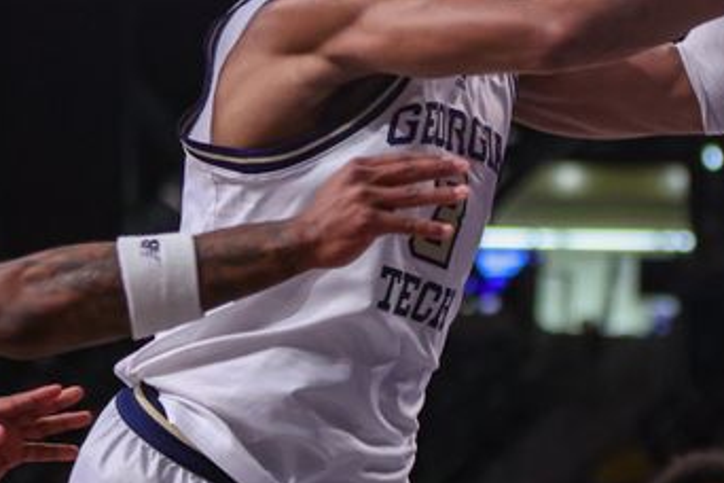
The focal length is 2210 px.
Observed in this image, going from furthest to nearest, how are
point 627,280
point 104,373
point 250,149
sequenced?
point 627,280 → point 104,373 → point 250,149

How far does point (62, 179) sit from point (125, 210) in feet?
1.90

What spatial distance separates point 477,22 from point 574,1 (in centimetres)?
15

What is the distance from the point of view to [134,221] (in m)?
18.5

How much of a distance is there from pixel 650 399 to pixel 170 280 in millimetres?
14576

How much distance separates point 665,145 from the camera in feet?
79.3

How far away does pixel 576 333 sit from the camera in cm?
1869

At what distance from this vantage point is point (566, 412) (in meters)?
17.1

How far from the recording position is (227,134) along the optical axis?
3607mm

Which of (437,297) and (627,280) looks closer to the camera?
(437,297)

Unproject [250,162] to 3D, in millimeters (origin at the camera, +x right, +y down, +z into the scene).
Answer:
(-178, -128, 3570)

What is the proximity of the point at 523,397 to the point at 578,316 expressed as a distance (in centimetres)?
898

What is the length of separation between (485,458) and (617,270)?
914cm

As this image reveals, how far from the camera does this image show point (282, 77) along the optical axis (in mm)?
3561

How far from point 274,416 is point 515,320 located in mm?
16068

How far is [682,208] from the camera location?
2851cm

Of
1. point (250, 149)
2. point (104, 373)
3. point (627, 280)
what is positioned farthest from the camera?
point (627, 280)

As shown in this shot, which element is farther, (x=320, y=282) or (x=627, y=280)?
(x=627, y=280)

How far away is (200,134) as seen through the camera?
3.65 m

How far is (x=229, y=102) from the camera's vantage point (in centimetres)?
361

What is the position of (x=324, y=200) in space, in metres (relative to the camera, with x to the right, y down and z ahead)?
(-0.05, -0.06, 3.08)

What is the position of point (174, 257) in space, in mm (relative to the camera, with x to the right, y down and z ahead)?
(-261, 22, 3118)
